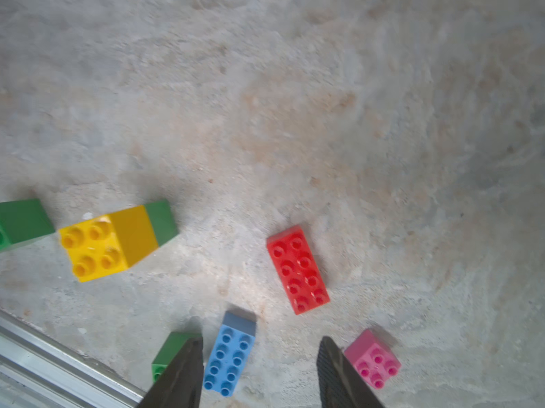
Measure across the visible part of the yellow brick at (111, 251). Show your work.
True span ≈ 3.2 cm
Opposite edges: (100, 216), (118, 271)
Apparent span = √((118 - 100)² + (271 - 216)²) = 58 px
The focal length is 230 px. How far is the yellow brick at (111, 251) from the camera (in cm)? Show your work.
Depth = focal length · true span / apparent span = 230 · 3.2 / 58 = 12.7 cm
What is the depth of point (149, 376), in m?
0.234
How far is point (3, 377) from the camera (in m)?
0.238
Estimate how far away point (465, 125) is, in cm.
18.4
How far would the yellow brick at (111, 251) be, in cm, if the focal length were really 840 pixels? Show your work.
Depth = focal length · true span / apparent span = 840 · 3.2 / 58 = 46.3 cm
